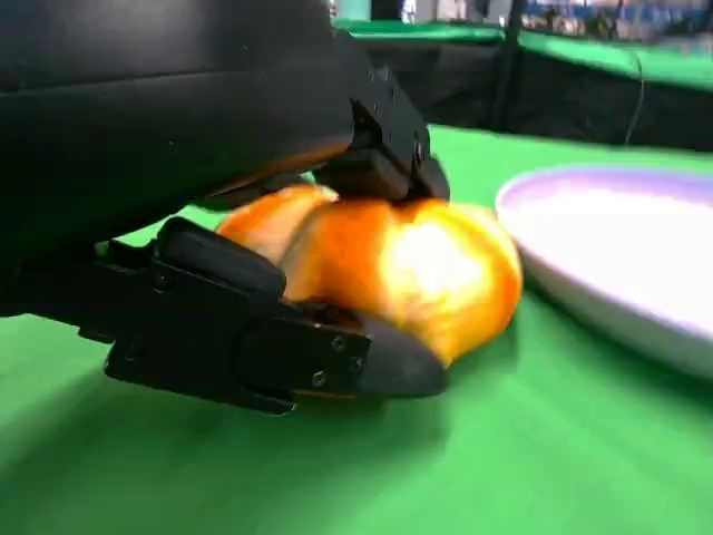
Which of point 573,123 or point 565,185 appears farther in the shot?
point 573,123

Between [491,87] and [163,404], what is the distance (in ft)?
2.815

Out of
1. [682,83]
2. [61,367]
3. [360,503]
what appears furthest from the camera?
[682,83]

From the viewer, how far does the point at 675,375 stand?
5.71 inches

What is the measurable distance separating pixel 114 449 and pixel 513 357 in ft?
0.410

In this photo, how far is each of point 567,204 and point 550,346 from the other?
13.3 centimetres

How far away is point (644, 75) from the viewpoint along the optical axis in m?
0.734

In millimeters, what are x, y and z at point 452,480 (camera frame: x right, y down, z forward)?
(23, 53, 109)

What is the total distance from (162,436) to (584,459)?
4.48 inches

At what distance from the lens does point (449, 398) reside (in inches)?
5.28

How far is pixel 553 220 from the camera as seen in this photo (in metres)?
0.248

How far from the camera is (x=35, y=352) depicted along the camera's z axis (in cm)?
14.8

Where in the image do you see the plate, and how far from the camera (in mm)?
[624, 250], 228 mm

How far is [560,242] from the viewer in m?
0.231

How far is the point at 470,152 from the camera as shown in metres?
0.421

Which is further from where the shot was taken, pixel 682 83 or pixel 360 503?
pixel 682 83

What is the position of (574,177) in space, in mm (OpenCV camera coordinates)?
(128, -56, 264)

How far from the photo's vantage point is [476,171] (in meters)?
0.361

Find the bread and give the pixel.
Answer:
(418,261)
